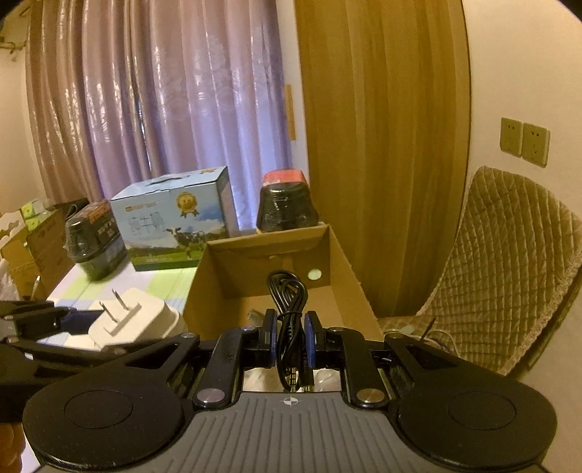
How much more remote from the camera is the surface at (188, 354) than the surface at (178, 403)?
2.4 centimetres farther.
